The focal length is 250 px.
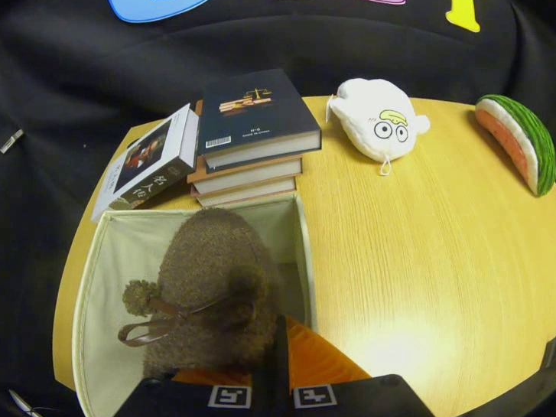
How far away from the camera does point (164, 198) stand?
0.448m

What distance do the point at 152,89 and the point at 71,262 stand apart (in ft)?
1.851

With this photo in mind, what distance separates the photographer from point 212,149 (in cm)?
32.6

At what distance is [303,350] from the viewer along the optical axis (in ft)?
0.330

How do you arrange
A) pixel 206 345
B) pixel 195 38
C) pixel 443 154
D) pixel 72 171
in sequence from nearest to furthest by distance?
pixel 206 345, pixel 443 154, pixel 195 38, pixel 72 171

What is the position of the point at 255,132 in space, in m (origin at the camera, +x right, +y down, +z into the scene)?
(-0.031, -0.121, 0.333)

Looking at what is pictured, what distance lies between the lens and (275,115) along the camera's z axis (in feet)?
1.157

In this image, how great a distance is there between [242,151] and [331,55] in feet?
1.642

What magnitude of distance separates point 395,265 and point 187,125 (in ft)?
1.345

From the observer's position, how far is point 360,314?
282mm

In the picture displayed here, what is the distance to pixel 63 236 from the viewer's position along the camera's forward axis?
2.128 feet

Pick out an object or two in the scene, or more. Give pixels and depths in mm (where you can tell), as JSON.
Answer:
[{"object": "open storage box", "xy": [114, 263], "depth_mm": 216}, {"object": "white plush toy", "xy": [377, 122], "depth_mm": 368}, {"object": "fuzzy brown shoe", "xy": [210, 279]}, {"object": "watermelon-slice toy", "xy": [523, 141]}]

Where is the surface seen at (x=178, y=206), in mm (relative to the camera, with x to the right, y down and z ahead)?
(-180, -4, 431)

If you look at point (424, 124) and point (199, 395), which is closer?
point (199, 395)

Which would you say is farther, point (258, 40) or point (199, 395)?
point (258, 40)

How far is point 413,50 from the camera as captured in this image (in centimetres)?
52.1

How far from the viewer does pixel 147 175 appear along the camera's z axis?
0.348m

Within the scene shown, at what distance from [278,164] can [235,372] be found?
0.316m
